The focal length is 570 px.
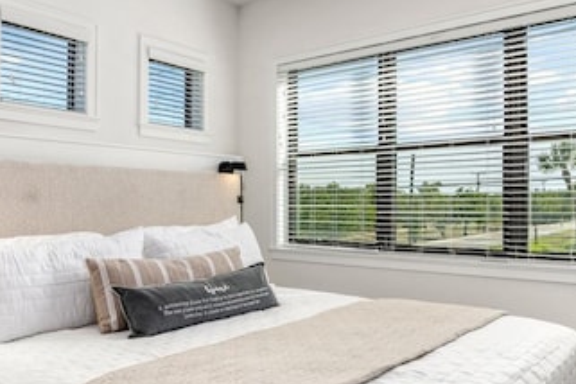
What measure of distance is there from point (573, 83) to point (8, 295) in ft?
9.97

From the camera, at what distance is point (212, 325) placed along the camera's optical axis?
2346 millimetres

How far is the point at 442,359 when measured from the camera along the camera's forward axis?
1811 mm

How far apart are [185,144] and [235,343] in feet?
8.12

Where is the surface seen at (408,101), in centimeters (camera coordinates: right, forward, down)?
(81, 385, -61)

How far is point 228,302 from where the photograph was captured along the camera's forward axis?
8.18 feet

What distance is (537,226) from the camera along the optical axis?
3305 mm

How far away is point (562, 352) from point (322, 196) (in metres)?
2.40

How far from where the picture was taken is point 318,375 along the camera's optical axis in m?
1.60

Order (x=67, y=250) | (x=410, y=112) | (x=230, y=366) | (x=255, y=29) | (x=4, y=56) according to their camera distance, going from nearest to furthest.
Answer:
(x=230, y=366) → (x=67, y=250) → (x=4, y=56) → (x=410, y=112) → (x=255, y=29)

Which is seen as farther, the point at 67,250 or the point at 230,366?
the point at 67,250

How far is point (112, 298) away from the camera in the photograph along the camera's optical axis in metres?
2.31

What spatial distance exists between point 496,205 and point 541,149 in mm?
410

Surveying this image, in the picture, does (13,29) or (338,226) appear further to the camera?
(338,226)

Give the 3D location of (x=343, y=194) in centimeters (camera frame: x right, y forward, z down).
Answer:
(40, 417, 2)

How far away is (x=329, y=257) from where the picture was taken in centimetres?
415

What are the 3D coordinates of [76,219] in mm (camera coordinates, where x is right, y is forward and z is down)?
(-1122, 2970, 147)

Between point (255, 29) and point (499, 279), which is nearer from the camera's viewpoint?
point (499, 279)

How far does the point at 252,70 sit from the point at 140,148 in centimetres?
131

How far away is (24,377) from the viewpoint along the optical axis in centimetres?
169

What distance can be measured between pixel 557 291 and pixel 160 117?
2.80m

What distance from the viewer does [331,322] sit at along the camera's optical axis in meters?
2.32

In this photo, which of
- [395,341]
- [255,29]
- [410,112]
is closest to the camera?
[395,341]
